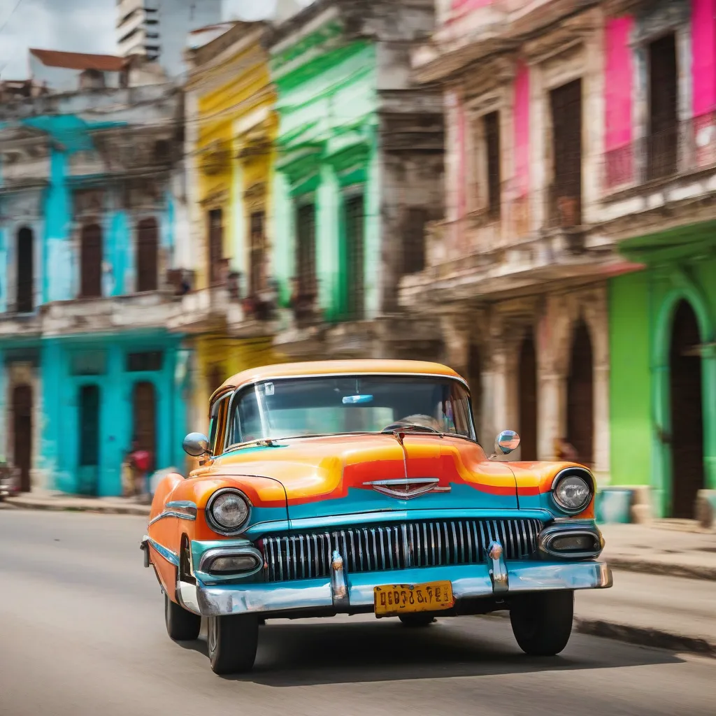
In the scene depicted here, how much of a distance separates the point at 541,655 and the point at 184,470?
92.7 ft

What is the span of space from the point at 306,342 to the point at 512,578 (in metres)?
22.4

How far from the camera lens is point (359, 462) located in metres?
7.20

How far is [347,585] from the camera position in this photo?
22.7ft

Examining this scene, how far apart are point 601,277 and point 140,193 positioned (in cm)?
1962

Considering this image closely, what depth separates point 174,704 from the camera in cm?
654

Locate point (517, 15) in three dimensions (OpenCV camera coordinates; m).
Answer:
(2.43, -5.22, 22.77)

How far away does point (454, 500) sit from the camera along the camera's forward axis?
7.28 m

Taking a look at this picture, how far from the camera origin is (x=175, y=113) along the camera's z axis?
38000 millimetres

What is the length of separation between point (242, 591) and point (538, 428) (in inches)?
682

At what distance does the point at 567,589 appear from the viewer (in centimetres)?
738

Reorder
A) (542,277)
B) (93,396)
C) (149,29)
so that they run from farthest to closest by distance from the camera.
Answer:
1. (149,29)
2. (93,396)
3. (542,277)

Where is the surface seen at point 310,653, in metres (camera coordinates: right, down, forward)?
(-0.26, 1.62, 8.17)

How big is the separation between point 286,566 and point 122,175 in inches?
1290

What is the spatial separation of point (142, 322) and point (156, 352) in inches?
41.7

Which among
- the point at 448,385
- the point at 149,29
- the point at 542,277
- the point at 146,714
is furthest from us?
the point at 149,29

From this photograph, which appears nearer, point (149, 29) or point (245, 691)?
point (245, 691)

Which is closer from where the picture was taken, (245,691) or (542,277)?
(245,691)

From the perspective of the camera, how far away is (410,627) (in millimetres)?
9484

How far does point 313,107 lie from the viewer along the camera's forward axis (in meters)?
30.6

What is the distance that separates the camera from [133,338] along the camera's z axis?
3853 cm

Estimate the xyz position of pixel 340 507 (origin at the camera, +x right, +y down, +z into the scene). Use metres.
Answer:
(-0.08, 0.71, 7.10)

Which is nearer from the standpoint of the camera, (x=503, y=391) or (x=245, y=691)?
(x=245, y=691)
